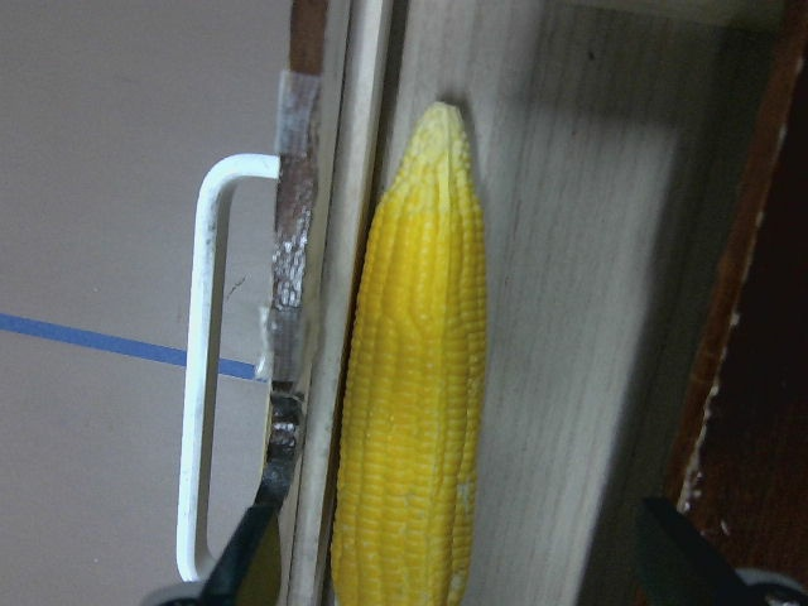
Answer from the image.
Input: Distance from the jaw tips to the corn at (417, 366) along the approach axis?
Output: Roughly 0.5 cm
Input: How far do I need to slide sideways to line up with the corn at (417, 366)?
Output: Left 1.0 cm
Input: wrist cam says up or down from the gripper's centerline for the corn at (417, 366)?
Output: Up
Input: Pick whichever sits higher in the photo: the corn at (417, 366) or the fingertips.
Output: The corn at (417, 366)
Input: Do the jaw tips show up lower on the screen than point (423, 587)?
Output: No
